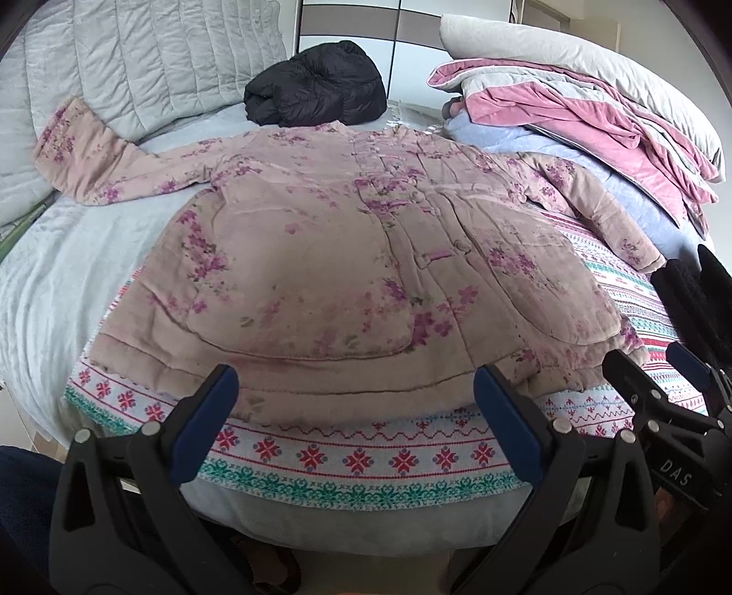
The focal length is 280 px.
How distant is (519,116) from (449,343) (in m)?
0.589

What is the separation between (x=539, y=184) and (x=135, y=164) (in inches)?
31.43

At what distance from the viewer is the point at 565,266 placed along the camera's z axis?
0.267m

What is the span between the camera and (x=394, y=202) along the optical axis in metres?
0.328

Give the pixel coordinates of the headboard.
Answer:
(138, 60)

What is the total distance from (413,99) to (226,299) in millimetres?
2293

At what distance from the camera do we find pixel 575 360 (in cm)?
17.4

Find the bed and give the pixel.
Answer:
(60, 275)

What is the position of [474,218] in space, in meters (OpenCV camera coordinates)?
(0.146, -0.093, 0.318)

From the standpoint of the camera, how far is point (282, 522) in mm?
120

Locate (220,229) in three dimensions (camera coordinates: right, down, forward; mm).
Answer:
(-138, -65, 257)

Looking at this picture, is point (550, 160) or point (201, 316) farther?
point (550, 160)

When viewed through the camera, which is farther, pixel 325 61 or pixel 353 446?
pixel 325 61

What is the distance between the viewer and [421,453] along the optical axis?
0.160m

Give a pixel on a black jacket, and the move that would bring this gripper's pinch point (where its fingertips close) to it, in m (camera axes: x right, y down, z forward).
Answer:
(315, 92), offset (-0.106, -0.551, 0.453)

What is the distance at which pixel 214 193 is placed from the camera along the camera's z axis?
300mm

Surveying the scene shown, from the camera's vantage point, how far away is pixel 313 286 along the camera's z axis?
0.216 m

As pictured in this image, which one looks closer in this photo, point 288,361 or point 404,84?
point 288,361

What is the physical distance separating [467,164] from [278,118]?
503 millimetres

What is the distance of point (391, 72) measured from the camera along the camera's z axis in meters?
1.668

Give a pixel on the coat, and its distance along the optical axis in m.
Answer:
(347, 256), 0.245 m

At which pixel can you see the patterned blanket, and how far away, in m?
(347, 458), 0.154 m
